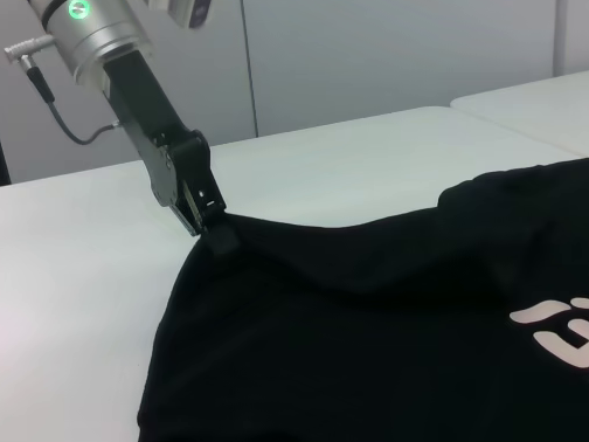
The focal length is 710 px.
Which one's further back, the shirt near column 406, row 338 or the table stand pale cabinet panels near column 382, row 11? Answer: The table stand pale cabinet panels is more distant.
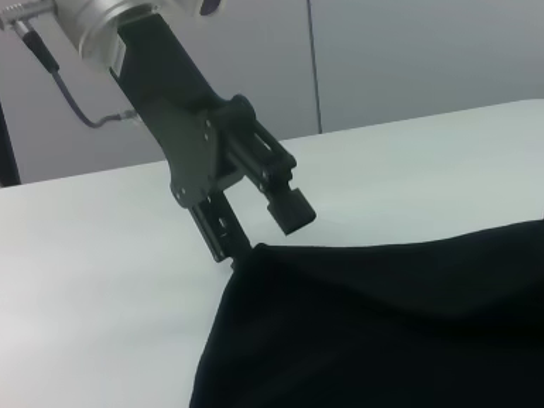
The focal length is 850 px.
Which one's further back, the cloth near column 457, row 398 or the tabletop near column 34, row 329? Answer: The tabletop is more distant.
